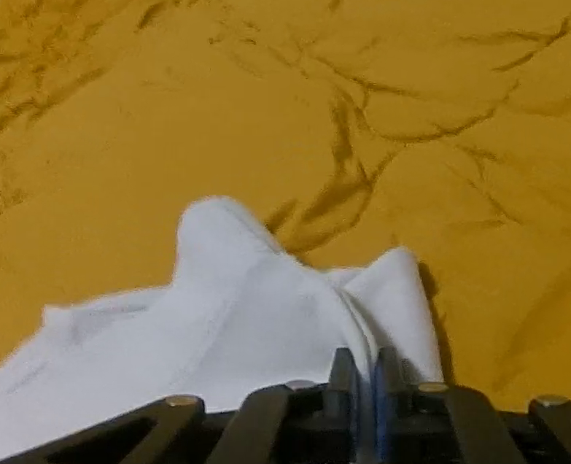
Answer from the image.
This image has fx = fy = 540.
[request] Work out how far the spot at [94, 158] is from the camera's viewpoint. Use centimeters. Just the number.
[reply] 47.6
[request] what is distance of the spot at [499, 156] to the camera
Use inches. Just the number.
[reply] 9.2
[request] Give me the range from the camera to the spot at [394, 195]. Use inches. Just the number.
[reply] 9.8
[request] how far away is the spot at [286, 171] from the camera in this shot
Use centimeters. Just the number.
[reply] 30.2
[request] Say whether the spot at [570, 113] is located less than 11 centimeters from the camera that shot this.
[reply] No.
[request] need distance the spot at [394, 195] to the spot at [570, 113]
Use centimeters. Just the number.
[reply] 9.3
